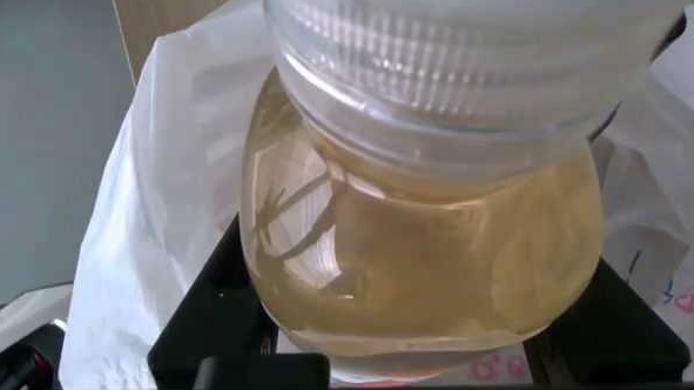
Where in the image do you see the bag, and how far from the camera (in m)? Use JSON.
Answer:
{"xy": [167, 155], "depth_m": 0.140}

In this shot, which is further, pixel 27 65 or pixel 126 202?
pixel 27 65

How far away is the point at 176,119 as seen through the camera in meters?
0.148

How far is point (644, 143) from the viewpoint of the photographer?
0.621ft

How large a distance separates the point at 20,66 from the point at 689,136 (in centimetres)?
143.2

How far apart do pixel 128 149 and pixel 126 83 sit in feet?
3.567

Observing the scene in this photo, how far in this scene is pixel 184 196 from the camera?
14.0cm

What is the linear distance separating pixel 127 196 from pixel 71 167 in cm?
105.3

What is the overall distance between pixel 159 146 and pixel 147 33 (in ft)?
0.626

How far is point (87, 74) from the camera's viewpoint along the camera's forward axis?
1052 mm

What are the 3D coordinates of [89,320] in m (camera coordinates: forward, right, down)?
(0.134, -0.089, 0.043)

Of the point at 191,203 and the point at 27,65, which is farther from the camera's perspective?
the point at 27,65

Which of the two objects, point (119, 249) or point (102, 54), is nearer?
point (119, 249)

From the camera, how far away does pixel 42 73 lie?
1057 mm

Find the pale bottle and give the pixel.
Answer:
(425, 249)

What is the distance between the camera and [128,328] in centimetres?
12.6

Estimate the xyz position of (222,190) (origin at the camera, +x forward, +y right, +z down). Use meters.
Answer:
(0.154, -0.050, -0.002)

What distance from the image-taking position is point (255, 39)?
176 mm

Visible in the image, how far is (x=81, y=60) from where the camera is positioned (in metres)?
1.071
